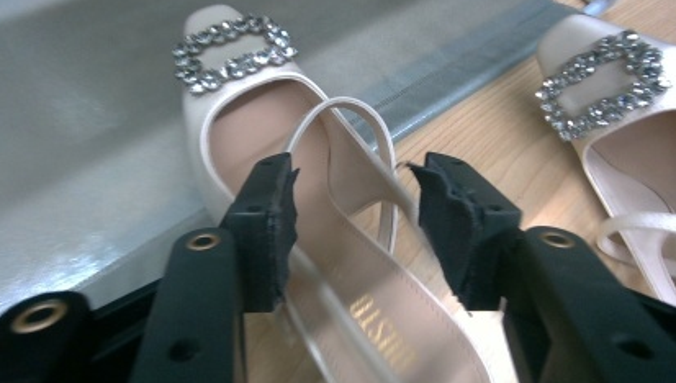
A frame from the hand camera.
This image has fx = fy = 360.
Ranking pixel (x=396, y=115) and pixel (x=482, y=334) by distance from the camera, which comes out farther? Answer: Pixel (x=396, y=115)
Pixel (x=473, y=115) is how far from the camera, in mm? No need to be exact. Answer: 239 mm
Need the closer of pixel (x=105, y=22) and pixel (x=470, y=277) to the camera. Answer: Pixel (x=470, y=277)
What is the distance between the camera and pixel (x=349, y=58), in mm? No need to be exact. Answer: 244 mm
From this vantage point, how far off is pixel (x=539, y=17), in mm? No need to be exact. Answer: 275 mm
